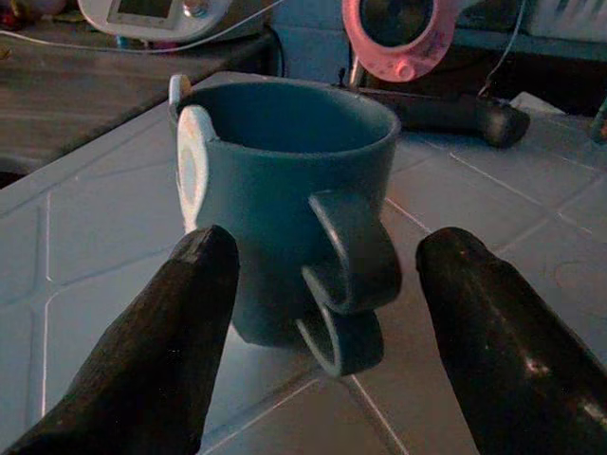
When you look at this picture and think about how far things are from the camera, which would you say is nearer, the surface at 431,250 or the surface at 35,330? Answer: Should be the surface at 431,250.
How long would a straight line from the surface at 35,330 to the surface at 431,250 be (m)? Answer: Approximately 0.168 meters.
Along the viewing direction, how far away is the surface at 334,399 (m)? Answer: I'd estimate 0.138 meters.
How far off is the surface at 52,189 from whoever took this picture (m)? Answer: 0.258 meters or so.
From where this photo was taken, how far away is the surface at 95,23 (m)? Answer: 0.655 meters, roughly.
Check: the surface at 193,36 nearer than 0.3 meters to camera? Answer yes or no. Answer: No
